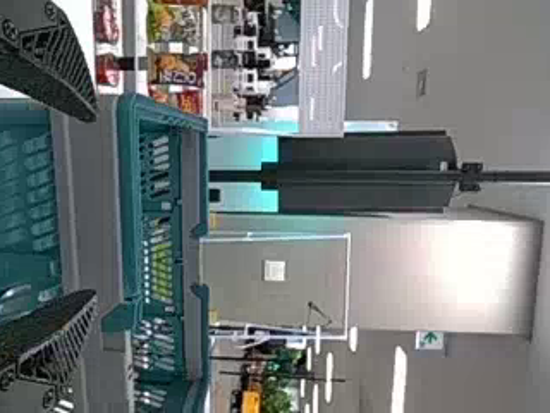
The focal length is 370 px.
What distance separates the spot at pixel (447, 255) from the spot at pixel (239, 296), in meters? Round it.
approximately 1.28 m
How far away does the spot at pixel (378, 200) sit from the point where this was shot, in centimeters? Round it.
approximately 159 cm
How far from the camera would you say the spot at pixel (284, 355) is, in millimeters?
approximately 6660 mm
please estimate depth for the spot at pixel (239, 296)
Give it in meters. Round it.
approximately 2.36 m
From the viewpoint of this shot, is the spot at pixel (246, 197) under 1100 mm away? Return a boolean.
false
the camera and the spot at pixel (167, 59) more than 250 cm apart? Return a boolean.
false
